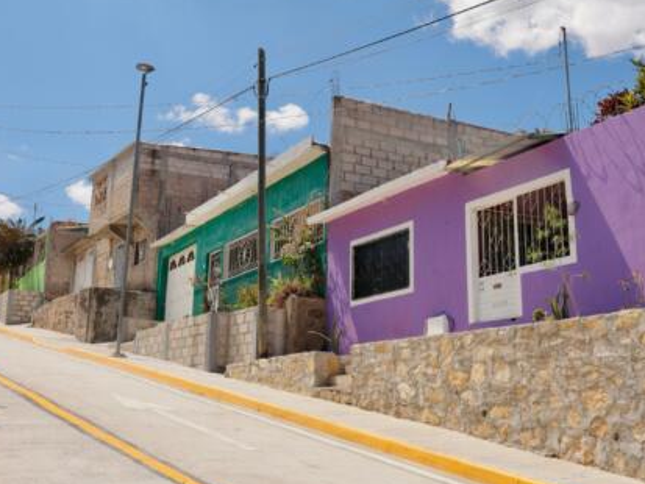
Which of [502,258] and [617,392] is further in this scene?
[502,258]

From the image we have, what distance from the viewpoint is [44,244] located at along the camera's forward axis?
145 ft

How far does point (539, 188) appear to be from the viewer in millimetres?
12399

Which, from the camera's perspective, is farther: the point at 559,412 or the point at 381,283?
the point at 381,283

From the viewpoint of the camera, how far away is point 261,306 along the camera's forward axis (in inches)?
685

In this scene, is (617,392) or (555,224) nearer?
(617,392)

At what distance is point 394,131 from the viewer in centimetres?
1891

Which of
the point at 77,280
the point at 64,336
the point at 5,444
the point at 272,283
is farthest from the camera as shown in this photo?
the point at 77,280

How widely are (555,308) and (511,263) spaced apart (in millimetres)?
1666

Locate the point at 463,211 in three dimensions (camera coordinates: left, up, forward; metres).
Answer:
(-2.62, 0.57, 13.86)

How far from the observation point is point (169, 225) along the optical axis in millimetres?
30678

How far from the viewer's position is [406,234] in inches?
609

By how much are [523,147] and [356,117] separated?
6.60m

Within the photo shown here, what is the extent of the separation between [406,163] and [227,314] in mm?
5878

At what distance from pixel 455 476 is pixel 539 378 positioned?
1.94 m

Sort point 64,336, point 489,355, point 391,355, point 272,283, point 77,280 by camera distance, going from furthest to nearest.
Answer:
point 77,280
point 64,336
point 272,283
point 391,355
point 489,355

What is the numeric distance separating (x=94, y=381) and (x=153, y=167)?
57.7 ft

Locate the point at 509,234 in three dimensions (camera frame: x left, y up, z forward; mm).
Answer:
(-3288, 124, 12972)

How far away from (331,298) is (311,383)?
11.3ft

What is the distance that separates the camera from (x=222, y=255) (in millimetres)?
23828

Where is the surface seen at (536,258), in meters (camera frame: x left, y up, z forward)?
(-3.57, -0.27, 12.30)

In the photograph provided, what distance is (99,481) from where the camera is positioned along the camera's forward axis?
21.7 feet

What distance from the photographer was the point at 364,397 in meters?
12.9
